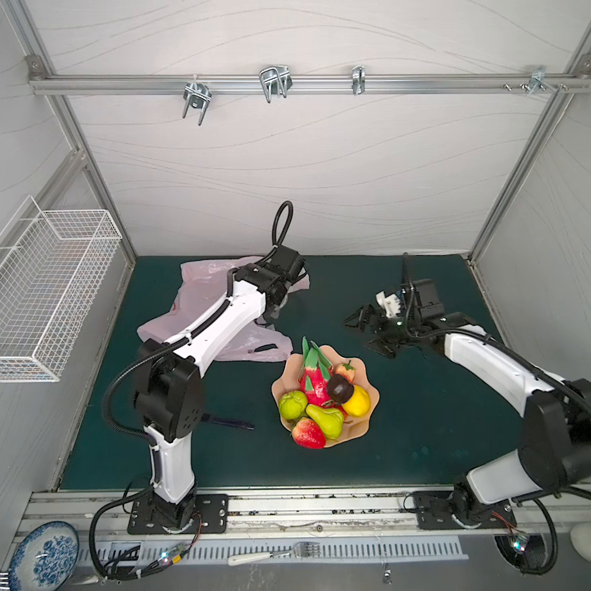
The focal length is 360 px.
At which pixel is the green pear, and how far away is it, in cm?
(330, 421), 80.4 cm
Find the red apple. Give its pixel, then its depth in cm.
(305, 431), 77.0 cm
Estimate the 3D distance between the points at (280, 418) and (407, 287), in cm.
40.7
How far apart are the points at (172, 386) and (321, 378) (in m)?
0.438
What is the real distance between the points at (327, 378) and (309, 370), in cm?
5.1
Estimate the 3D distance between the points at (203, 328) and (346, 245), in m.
0.812
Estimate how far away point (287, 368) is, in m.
0.918
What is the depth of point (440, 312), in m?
0.707
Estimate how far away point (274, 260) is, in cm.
71.1
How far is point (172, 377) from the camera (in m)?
0.479
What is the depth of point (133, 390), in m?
0.516
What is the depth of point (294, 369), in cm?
92.2
